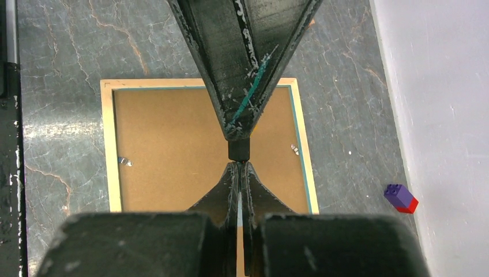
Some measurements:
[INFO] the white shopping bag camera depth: No white shopping bag in this image.
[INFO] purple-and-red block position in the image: (401, 198)
